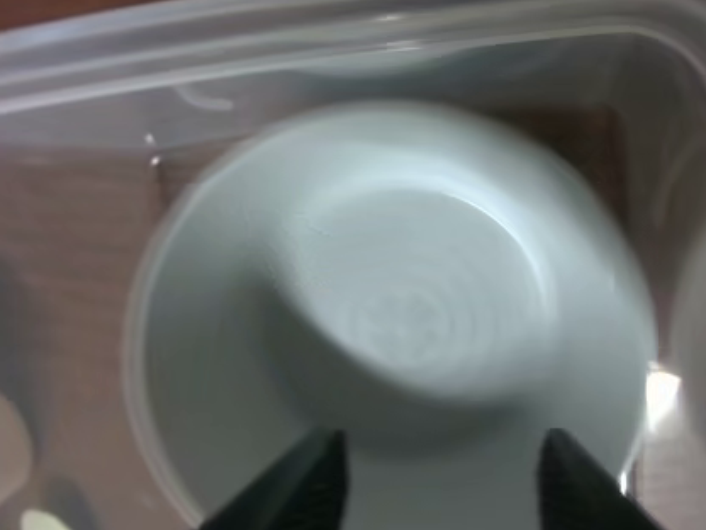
If the end effector travels 200 millimeters straight along where it's pointed, does it stop short of the container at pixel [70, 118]? Reply YES or NO.
NO
how to center the jaws on the container? left or right, up or down, how much
Use a full sentence.
To point right at the container, I need to shift 136 millimeters to the left and 38 millimeters up.
